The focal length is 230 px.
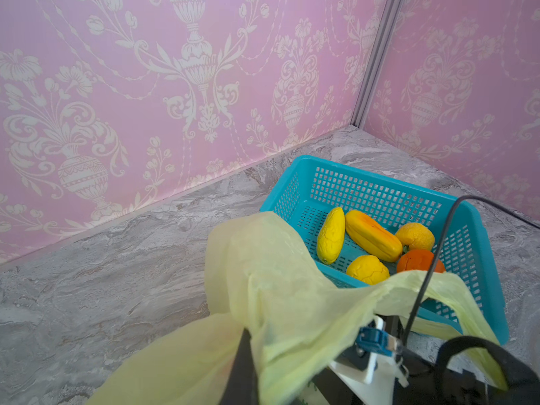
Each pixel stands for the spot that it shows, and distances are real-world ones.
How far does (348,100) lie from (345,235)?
0.53 meters

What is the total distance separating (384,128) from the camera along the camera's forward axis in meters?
0.85

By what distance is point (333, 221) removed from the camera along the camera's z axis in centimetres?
48.0

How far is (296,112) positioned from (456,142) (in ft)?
1.55

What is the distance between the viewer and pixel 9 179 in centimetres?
38.0

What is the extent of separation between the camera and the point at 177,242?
1.579ft

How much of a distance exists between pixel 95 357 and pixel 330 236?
1.416 ft

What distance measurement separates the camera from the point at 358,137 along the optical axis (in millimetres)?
813

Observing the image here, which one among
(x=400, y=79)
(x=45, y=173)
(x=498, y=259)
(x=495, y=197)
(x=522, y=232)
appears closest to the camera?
(x=45, y=173)

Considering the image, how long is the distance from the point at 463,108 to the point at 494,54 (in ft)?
0.40

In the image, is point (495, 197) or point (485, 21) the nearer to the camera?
point (485, 21)

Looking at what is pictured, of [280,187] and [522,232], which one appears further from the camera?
[522,232]

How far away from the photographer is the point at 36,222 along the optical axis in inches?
17.46

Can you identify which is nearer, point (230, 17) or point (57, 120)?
point (57, 120)

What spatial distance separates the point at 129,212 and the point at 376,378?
57.8 cm

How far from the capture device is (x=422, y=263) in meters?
0.40

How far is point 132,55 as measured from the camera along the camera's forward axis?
1.277ft

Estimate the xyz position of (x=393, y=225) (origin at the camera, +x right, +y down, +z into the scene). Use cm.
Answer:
(27.1, 4.8, 51.8)

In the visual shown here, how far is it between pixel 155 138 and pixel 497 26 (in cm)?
81.9

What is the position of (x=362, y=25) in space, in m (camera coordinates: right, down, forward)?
(0.268, -0.483, 0.667)

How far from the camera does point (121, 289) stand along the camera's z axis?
1.337 ft

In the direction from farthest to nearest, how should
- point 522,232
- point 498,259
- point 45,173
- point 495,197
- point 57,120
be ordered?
point 495,197 → point 522,232 → point 498,259 → point 45,173 → point 57,120

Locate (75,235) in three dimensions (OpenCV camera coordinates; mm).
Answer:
(-430, 68, 482)
